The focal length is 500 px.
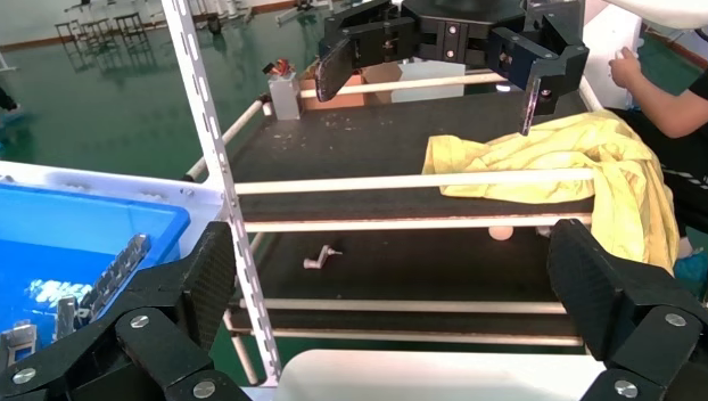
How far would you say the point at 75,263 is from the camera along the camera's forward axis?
55.5 centimetres

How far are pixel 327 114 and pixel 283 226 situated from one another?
2.182ft

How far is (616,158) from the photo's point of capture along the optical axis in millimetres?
1078

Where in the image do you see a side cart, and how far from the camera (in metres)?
(378,142), 1.492 metres

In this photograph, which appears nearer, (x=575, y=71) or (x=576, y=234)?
(x=576, y=234)

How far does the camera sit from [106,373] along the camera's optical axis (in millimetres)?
100

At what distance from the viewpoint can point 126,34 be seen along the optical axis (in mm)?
5859

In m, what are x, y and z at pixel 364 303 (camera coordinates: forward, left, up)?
(1.409, -0.031, -0.294)

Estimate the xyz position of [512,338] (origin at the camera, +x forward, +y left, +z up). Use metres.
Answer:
(1.281, -0.416, -0.363)

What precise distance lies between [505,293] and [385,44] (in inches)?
47.82

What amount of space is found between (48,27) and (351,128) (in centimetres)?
574.5

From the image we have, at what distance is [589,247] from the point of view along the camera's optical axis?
134 millimetres

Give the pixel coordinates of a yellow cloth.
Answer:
(584, 164)

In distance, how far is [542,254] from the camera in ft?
4.980

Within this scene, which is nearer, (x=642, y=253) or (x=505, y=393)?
(x=505, y=393)

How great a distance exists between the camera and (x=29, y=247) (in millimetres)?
575

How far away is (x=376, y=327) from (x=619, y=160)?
28.91 inches

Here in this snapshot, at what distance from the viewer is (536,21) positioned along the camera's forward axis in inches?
12.10

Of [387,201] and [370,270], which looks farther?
[370,270]
